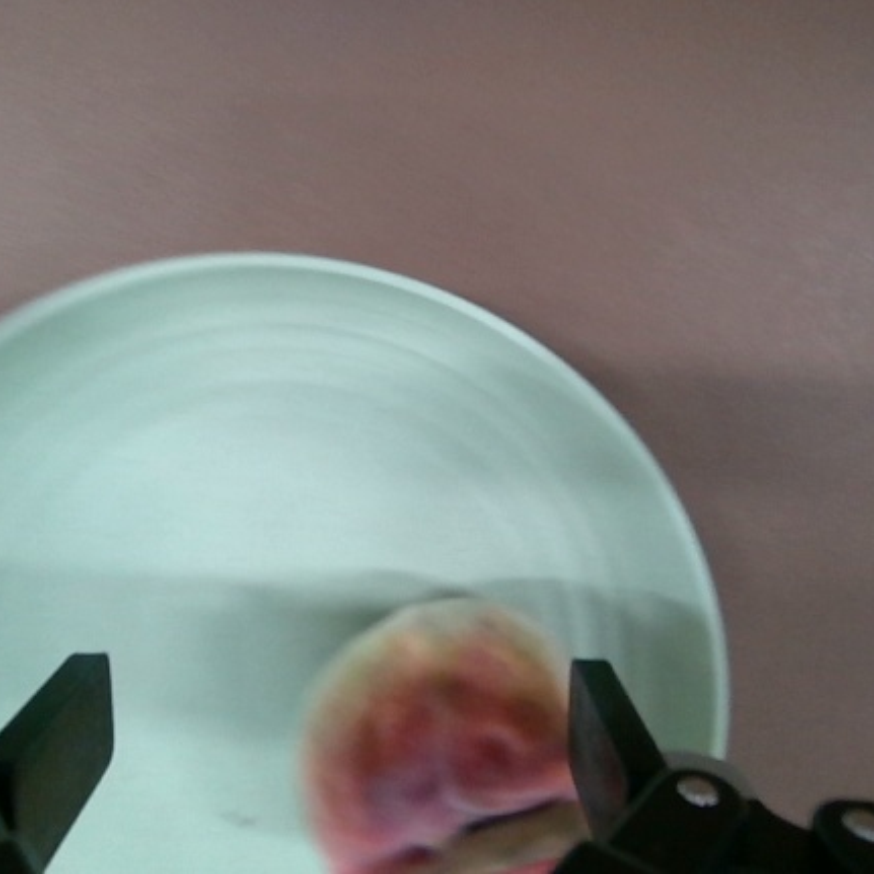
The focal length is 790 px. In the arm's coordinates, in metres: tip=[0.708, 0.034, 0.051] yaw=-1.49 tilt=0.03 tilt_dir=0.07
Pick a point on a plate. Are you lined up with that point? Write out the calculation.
Plate: at (193, 467)
Going straight down, the gripper lands at: (356, 597)
Error right in the picture ≈ -0.042 m
Error up in the picture ≈ 0.037 m
Picture right, in the arm's axes = (cos(yaw), sin(yaw)) = (cos(-1.49), sin(-1.49)) = (0.081, -0.997)
Picture up, in the arm's axes = (-sin(yaw), cos(yaw)) = (0.997, 0.081)
Move = error right × picture right + error up × picture up = -0.042 × (0.081, -0.997) + 0.037 × (0.997, 0.081) = (0.033, 0.045) m
Target = tip + move = (0.708, 0.034) + (0.033, 0.045) = (0.741, 0.079) m
Distance to move = √(0.033² + 0.045²) = 0.056 m
Lined up (within 0.02 m)? 0.056 ≥ 0.02, so no
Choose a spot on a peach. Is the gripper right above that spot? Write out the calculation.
Peach: at (437, 757)
Going straight down, the gripper lands at: (356, 597)
Error right in the picture ≈ 0.019 m
Error up in the picture ≈ -0.016 m
Picture right, in the arm's axes = (cos(yaw), sin(yaw)) = (cos(-1.49), sin(-1.49)) = (0.081, -0.997)
Picture up, in the arm's axes = (-sin(yaw), cos(yaw)) = (0.997, 0.081)
Move = error right × picture right + error up × picture up = 0.019 × (0.081, -0.997) + (-0.016) × (0.997, 0.081) = (-0.014, -0.020) m
Target = tip + move = (0.708, 0.034) + (-0.014, -0.020) = (0.694, 0.014) m
Distance to move = √((-0.014)² + (-0.020)²) = 0.024 m
Lined up (within 0.02 m)? 0.024 ≥ 0.02, so no
